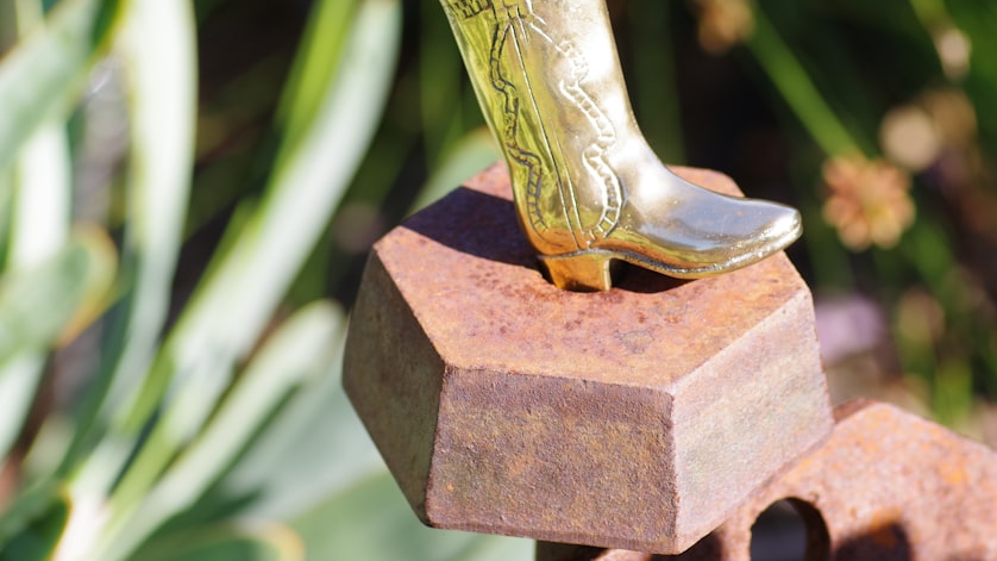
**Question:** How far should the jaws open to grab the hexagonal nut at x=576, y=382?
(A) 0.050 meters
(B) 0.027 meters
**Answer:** (A)

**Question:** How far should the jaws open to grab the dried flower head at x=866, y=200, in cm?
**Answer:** 1.6 centimeters

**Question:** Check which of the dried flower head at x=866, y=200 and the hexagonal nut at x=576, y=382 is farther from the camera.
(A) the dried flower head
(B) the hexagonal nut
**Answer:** (A)

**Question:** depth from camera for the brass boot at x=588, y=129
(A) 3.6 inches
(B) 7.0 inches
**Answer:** (B)

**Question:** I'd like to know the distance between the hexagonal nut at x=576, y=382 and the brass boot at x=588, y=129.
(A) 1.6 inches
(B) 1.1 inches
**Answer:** (B)

